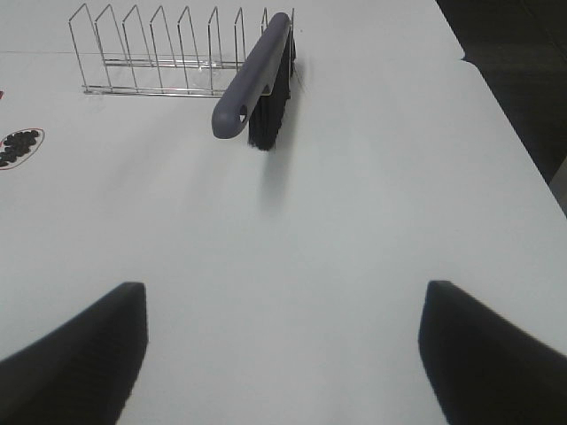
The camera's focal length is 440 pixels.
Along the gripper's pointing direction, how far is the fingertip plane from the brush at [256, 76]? About 36.6 centimeters.
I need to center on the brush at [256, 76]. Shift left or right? Left.
